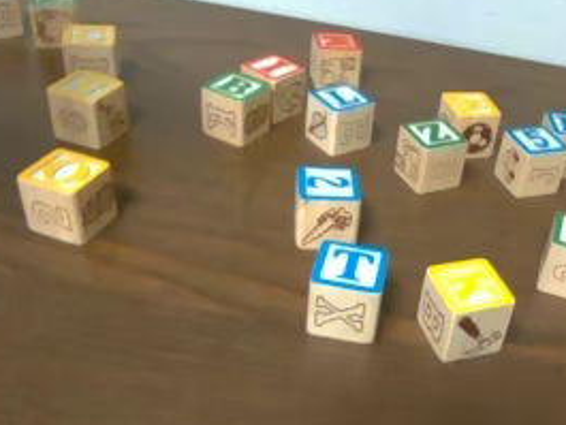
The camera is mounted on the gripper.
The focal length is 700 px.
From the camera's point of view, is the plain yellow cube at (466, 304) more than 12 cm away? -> Yes
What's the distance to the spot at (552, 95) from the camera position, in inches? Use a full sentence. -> The z-distance from the camera to the spot at (552, 95) is 20 in.
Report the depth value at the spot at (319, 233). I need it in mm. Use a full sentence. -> Seen from the camera, the spot at (319, 233) lies at a depth of 339 mm.
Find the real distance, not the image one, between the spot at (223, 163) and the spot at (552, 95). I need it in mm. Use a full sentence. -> The actual distance between the spot at (223, 163) and the spot at (552, 95) is close to 260 mm.
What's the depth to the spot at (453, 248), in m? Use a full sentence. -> The camera sees the spot at (453, 248) at a depth of 0.35 m.
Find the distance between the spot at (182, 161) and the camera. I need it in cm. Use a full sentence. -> Relative to the camera, the spot at (182, 161) sits at a depth of 41 cm.
